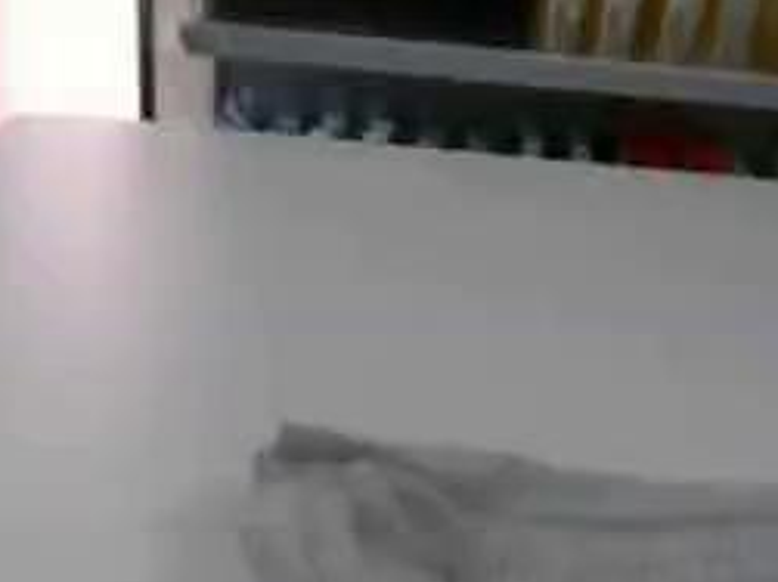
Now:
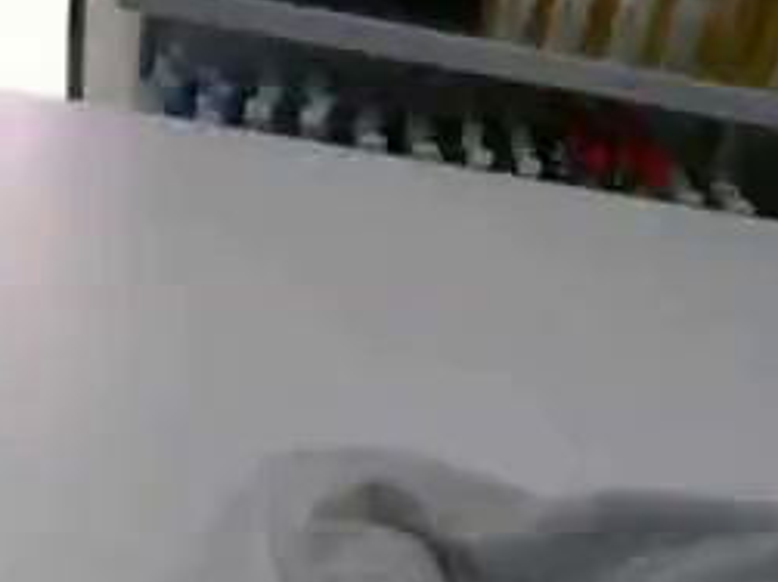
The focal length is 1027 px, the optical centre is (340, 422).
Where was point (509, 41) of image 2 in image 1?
[561, 53]
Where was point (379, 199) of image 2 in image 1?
[392, 185]
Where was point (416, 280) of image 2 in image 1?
[416, 247]
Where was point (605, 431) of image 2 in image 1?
[574, 358]
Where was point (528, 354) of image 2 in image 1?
[511, 300]
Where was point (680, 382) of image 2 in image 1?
[656, 318]
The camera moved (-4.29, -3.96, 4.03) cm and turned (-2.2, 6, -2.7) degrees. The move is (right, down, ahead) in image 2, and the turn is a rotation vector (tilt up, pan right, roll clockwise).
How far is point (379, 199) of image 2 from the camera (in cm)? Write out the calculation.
Same point in image 1: (392, 185)
Lens distortion: small
Corrected for the turn = (392, 185) rotated by (2.2, -6, 2.7) degrees = (297, 143)
Parallax in x = 297 − 379 = -82 px
Pixels from centre = 297 − 340 = -43 px
Depth = (focal length × move right − pixels from centre × move ahead) ÷ parallax = (1027 × (-4.29) − (-43) × 4.03) ÷ (-82) = (-4405.83 − (-173.29)) ÷ (-82) = -4232.54 ÷ (-82) = 51.6 cm
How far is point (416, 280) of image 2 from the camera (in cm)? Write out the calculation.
Same point in image 1: (416, 247)
Lens distortion: small
Corrected for the turn = (416, 247) rotated by (2.2, -6, 2.7) degrees = (318, 208)
Parallax in x = 318 − 416 = -98 px
Pixels from centre = 318 − 340 = -22 px
Depth = (focal length × move right − pixels from centre × move ahead) ÷ parallax = (1027 × (-4.29) − (-22) × 4.03) ÷ (-98) = (-4405.83 − (-88.66)) ÷ (-98) = -4317.17 ÷ (-98) = 44.1 cm
